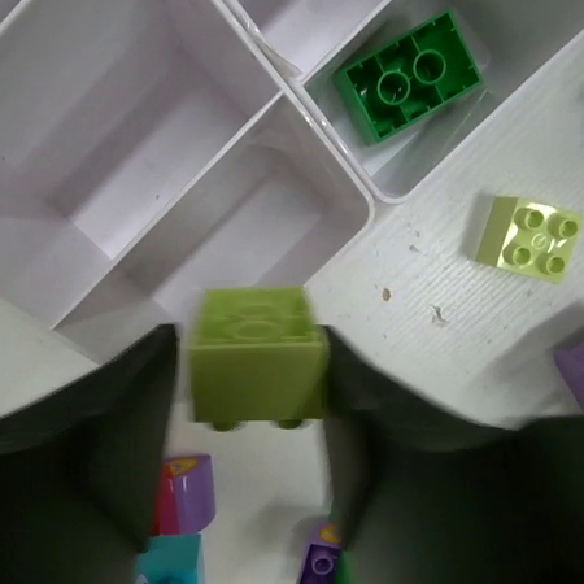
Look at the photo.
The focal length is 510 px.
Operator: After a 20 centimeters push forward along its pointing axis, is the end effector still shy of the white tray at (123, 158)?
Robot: No
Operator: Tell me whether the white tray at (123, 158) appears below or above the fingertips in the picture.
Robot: The white tray at (123, 158) appears above the fingertips in the picture.
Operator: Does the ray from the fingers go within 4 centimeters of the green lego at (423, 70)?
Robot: No
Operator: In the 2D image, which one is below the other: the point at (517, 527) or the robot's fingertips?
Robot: In the 2D image, the point at (517, 527) is below the robot's fingertips.
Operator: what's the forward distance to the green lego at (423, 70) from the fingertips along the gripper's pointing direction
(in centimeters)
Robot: About 11.0 centimeters.
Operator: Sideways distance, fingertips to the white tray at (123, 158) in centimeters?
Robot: Roughly 5.4 centimeters to the left.
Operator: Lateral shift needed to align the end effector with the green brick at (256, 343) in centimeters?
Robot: Close to 0.4 centimeters to the right.
